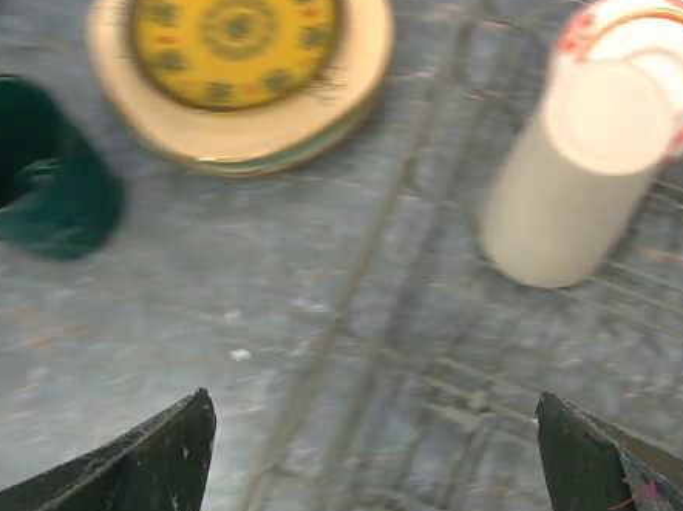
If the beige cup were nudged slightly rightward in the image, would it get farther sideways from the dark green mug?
yes
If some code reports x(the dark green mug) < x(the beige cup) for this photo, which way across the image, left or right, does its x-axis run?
right
